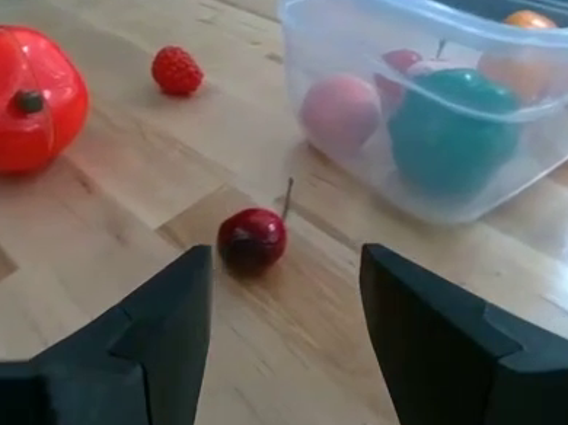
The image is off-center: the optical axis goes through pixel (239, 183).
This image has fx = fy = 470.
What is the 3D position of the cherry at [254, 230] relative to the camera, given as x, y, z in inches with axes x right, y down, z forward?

[0.1, 0.6, 6.0]

